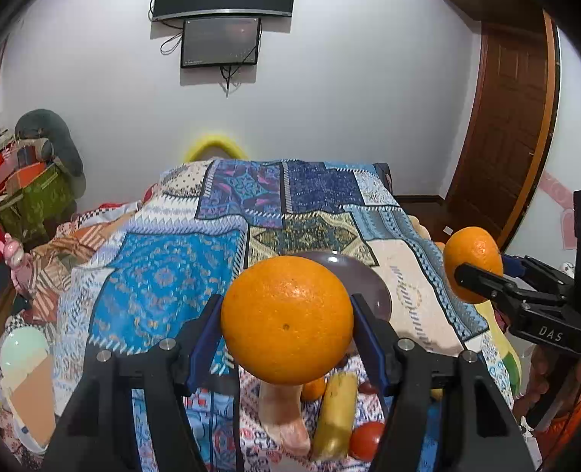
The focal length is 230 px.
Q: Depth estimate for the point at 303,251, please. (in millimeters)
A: Approx. 442 mm.
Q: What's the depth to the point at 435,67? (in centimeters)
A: Approx. 118.3 cm.
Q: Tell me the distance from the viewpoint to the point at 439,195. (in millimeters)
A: Approx. 2041 mm.
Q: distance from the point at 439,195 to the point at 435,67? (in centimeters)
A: Approx. 130.1 cm.
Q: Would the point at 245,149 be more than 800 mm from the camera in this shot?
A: Yes.
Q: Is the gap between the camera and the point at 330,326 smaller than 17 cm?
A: Yes.
